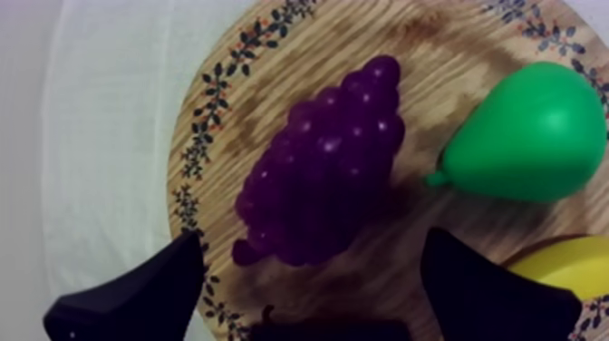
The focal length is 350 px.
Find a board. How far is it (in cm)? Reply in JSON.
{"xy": [436, 55], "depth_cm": 18.5}
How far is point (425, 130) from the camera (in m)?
0.19
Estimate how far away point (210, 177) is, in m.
0.23
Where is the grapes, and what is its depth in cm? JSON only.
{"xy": [322, 163], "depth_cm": 16.3}
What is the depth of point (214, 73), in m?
0.23
